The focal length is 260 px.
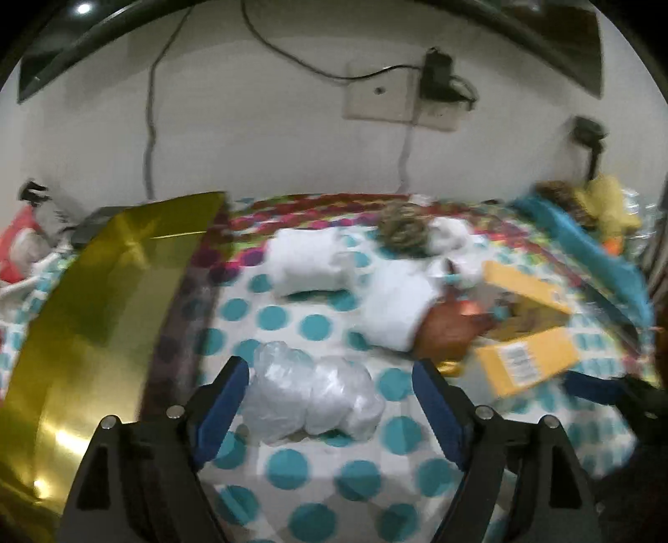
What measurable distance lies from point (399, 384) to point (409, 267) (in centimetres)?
7.9

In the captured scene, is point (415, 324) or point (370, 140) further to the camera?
point (370, 140)

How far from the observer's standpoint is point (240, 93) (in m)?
0.249

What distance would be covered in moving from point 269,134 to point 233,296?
0.234 metres

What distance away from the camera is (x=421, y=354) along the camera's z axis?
14.8cm

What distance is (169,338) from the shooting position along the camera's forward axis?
0.388 feet

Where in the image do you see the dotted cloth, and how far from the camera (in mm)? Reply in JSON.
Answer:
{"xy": [288, 464], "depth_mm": 114}

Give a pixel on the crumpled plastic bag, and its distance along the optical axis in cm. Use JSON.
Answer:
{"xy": [311, 403], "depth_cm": 10.8}

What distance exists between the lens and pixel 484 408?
0.227 ft

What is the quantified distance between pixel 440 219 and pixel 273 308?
0.563 ft

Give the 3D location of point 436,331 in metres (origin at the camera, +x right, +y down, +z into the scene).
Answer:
(0.064, 0.026, 0.143)

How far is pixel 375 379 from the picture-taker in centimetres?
15.5

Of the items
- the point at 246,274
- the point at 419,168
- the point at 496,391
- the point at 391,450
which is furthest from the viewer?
the point at 419,168

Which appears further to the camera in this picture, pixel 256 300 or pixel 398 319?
pixel 256 300

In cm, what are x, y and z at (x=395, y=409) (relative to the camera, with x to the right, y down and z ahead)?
(4.0, 7.4, 13.9)

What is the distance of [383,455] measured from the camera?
0.388ft

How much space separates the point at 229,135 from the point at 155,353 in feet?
1.011

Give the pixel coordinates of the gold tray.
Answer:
(96,334)

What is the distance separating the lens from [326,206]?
0.327 metres

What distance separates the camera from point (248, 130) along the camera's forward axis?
0.942 ft
